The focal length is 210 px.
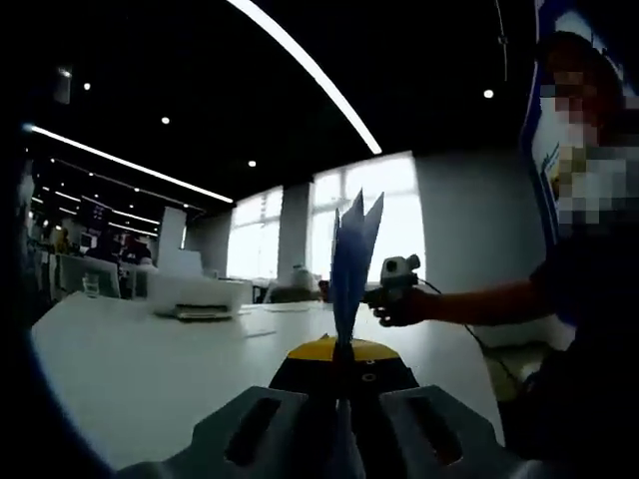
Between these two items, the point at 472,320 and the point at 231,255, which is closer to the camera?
the point at 472,320

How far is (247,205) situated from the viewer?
4.376 meters

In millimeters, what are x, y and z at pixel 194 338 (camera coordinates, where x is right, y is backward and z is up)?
(-356, -391, -244)

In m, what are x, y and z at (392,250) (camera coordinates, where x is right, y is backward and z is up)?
(0.691, -2.564, -0.128)

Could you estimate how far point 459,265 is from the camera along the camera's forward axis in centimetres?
206.6

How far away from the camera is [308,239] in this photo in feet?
10.605

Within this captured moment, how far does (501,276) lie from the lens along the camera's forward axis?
175.7cm

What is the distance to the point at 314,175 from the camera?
3.463 m

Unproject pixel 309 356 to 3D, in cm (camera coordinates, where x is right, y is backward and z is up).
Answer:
(-1.4, -8.9, -5.6)

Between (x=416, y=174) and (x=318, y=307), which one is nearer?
(x=318, y=307)

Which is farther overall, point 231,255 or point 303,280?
point 231,255

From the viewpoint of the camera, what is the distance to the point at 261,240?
3.866 meters

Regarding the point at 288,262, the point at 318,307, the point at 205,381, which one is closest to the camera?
the point at 205,381

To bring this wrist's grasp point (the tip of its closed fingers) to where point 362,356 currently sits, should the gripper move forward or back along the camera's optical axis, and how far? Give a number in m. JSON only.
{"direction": "back", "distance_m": 0.035}

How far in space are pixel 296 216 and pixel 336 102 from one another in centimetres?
207.7

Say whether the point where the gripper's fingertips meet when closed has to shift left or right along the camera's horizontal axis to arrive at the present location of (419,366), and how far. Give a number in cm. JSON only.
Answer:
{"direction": "right", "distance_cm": 15.8}

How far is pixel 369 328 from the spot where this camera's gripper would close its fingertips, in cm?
63.7

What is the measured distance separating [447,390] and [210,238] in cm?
601.7

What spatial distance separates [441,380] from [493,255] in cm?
223.7

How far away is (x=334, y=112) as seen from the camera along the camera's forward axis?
230.1cm

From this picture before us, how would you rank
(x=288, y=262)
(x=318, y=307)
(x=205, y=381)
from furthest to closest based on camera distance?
(x=288, y=262) → (x=318, y=307) → (x=205, y=381)

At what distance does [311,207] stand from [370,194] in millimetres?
1037

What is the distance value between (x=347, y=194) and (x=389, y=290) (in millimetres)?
2792

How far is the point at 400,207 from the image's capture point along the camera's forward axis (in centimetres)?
260.8

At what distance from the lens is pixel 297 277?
259.4 centimetres

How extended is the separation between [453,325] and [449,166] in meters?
2.339

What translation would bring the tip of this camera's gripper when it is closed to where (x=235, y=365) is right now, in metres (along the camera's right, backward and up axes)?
(-0.185, -0.179, -0.179)
